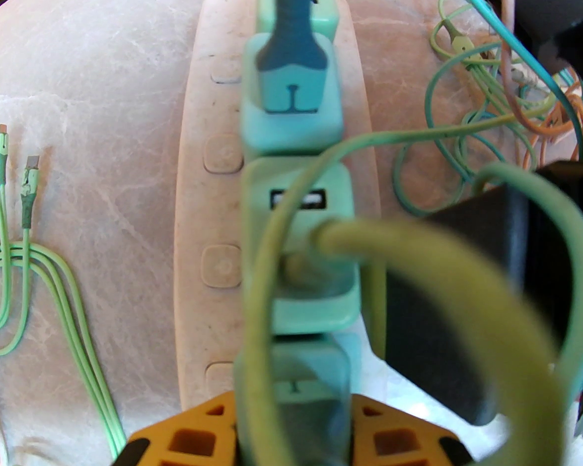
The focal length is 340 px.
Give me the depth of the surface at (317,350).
The surface at (317,350) sits about 7.0cm away.
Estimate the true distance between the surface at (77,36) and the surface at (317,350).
About 24.3cm.
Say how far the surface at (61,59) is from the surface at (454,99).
Somewhere around 25.7cm.
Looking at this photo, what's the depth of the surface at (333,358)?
That's 6.9cm.
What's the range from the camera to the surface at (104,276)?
About 13.8cm.
